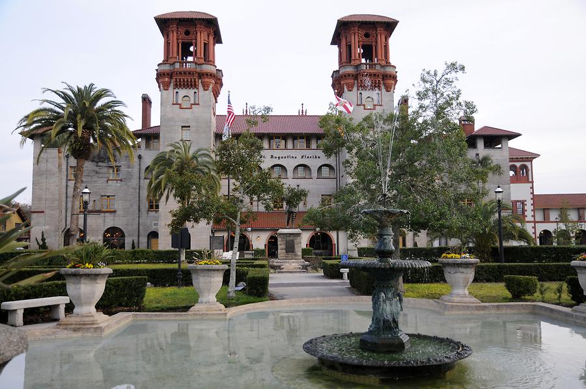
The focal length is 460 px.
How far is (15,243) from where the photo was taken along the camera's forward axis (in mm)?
3627

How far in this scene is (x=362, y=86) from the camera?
46.8 meters

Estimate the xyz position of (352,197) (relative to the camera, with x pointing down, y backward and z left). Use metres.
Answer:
(0.12, -18.95, -2.43)

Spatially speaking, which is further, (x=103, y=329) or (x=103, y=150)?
(x=103, y=150)

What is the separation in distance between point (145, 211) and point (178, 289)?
101 ft

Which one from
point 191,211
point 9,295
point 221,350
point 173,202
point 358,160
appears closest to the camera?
point 221,350

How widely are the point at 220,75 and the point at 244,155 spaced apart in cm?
3196

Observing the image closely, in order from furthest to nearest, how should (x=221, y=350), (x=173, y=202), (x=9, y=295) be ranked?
(x=173, y=202) → (x=9, y=295) → (x=221, y=350)

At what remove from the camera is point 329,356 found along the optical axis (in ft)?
25.0

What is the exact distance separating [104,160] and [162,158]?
47.2 feet

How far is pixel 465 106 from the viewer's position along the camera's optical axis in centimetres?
1867

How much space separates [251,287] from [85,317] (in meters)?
7.23

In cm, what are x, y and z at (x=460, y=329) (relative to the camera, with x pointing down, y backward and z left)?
(345, -1184, -428)

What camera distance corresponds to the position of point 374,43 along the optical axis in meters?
47.6

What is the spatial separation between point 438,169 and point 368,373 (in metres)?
13.0

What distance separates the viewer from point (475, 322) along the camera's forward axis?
41.8 ft

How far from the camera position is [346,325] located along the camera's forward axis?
12445mm

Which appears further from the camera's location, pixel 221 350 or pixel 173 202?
pixel 173 202

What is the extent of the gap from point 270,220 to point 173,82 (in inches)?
661

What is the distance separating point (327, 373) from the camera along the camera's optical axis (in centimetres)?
761

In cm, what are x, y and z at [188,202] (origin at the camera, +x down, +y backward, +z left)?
(33, -1881, 423)

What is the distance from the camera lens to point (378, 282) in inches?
344

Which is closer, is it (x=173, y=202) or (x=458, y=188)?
(x=458, y=188)
